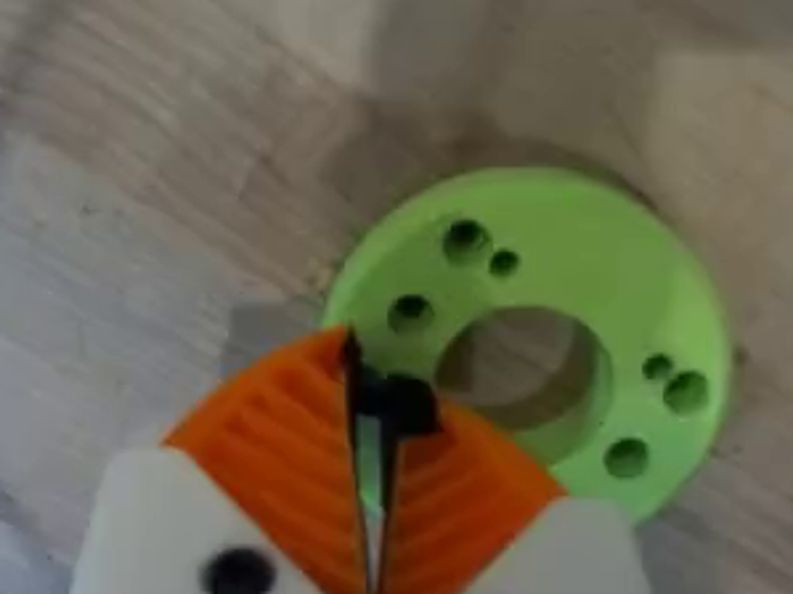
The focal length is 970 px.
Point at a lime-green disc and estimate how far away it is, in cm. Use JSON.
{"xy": [513, 237], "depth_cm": 19.1}
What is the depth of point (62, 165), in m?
0.210
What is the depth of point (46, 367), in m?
0.227
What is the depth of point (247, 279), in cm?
21.8
